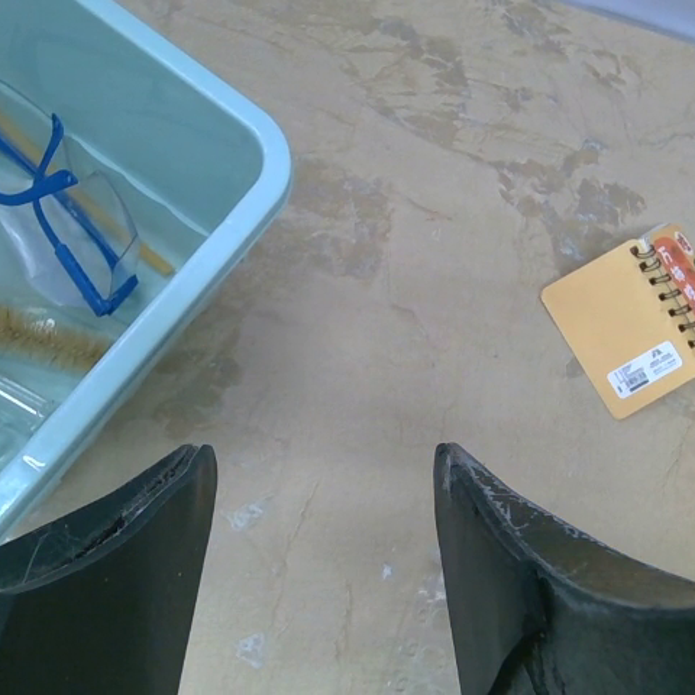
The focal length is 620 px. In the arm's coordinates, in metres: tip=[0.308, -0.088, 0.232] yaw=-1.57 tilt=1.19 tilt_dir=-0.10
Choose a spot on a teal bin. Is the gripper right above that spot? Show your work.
Teal bin: pixel (122, 119)
Going straight down, the gripper lands at: (244, 526)
Offset right in the image ≈ -0.080 m
Offset up in the image ≈ 0.185 m
Image right, in the arm's axes = (cos(yaw), sin(yaw)) = (cos(-1.57), sin(-1.57)) = (0.001, -1.000)
Image up, in the arm's axes = (-sin(yaw), cos(yaw)) = (1.000, 0.001)
Move = offset right × image right + offset up × image up = -0.080 × (0.001, -1.000) + 0.185 × (1.000, 0.001) = (0.185, 0.080) m
Target = tip + move = (0.308, -0.088) + (0.185, 0.080) = (0.493, -0.008) m
Distance to move = √(0.185² + 0.080²) = 0.202 m
Lined up (within 0.02 m)? 0.202 ≥ 0.02, so no
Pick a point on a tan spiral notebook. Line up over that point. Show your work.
Tan spiral notebook: pixel (646, 314)
Going straight down, the gripper lands at: (244, 526)
Offset right in the image ≈ 0.264 m
Offset up in the image ≈ 0.144 m
Image right, in the arm's axes = (cos(yaw), sin(yaw)) = (cos(-1.57), sin(-1.57)) = (0.001, -1.000)
Image up, in the arm's axes = (-sin(yaw), cos(yaw)) = (1.000, 0.001)
Move = offset right × image right + offset up × image up = 0.264 × (0.001, -1.000) + 0.144 × (1.000, 0.001) = (0.144, -0.264) m
Target = tip + move = (0.308, -0.088) + (0.144, -0.264) = (0.452, -0.352) m
Distance to move = √(0.144² + (-0.264)²) = 0.301 m
Lined up before the move (within 0.02 m)? 0.301 ≥ 0.02, so no
